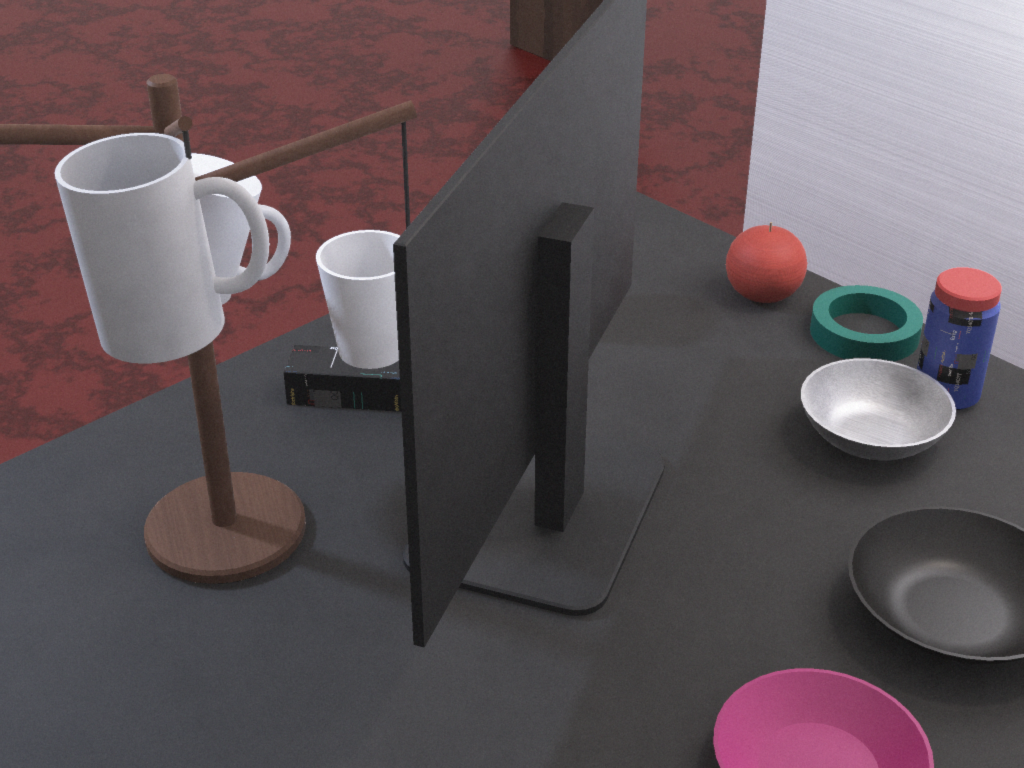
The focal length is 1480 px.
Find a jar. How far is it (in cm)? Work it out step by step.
Pixel: (960, 332)
Edge pixels: (946, 389), (973, 268)
Span in pixels = √((973 − 946)² + (389 − 268)²) = 124 px
Physical span ≈ 11.1 cm
Distance = focal length × physical span / span in pixels = 1480 × 11.1 / 124 = 132.5 cm
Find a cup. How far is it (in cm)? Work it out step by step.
Pixel: (361, 298)
Edge pixels: (357, 366), (358, 231)
Span in pixels = √((358 − 357)² + (366 − 231)²) = 135 px
Physical span ≈ 10.3 cm
Distance = focal length × physical span / span in pixels = 1480 × 10.3 / 135 = 112.9 cm
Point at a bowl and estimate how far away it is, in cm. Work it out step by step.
Pixel: (877, 408)
Edge pixels: (804, 409), (955, 409)
Span in pixels = 955 − 804 = 151 px
Physical span ≈ 13.0 cm
Distance = focal length × physical span / span in pixels = 1480 × 13.0 / 151 = 127.4 cm
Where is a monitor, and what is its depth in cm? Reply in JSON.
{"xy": [525, 343], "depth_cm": 108.5}
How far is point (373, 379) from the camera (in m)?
1.339
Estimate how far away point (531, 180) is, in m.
1.020
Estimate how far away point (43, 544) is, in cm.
120.6
